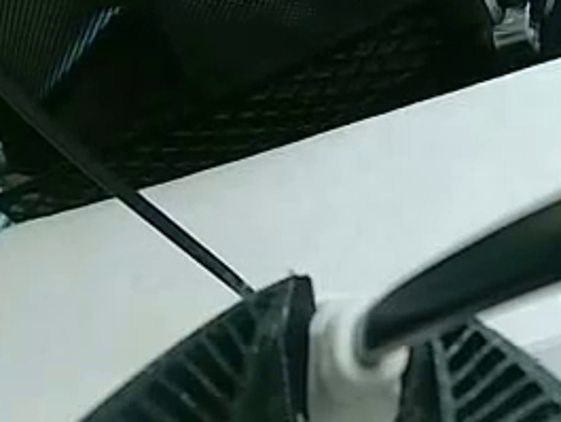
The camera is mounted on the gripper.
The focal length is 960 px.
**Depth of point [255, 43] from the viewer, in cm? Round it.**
68 centimeters

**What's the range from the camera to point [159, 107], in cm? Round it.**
75 centimeters

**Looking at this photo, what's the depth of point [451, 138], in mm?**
439 millimeters

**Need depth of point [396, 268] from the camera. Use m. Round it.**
0.40 meters

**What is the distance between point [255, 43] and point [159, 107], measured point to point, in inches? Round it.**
4 inches

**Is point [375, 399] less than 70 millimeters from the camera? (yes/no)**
No

